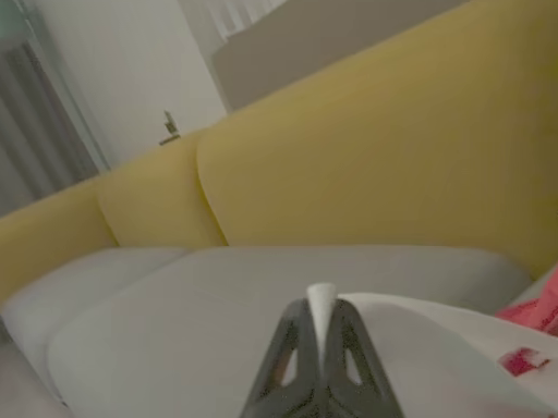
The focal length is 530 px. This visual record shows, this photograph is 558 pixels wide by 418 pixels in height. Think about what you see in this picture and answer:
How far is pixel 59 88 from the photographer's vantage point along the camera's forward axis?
136.66 inches

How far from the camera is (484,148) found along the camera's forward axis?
77.7cm

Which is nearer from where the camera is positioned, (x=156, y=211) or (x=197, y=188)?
(x=197, y=188)

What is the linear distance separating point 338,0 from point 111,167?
2336mm

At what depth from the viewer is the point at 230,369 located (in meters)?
0.682

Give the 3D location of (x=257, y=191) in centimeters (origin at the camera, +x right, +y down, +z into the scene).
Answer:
(-5.3, -4.4, 137.9)

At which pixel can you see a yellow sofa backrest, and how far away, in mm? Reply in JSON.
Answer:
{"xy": [428, 125], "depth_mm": 845}

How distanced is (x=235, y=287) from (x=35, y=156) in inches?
114.33

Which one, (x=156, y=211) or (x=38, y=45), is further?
(x=38, y=45)

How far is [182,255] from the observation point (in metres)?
1.667

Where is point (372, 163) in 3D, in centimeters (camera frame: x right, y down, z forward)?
(17.1, -8.2, 98.3)

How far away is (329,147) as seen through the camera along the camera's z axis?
1070mm

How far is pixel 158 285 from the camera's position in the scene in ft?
4.268

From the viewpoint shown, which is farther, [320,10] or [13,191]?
[13,191]

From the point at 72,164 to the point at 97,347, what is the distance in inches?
109.58

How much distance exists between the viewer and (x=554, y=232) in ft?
2.449

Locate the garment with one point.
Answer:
[494, 375]

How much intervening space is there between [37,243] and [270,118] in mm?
1787

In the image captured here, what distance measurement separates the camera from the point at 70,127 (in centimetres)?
360.9
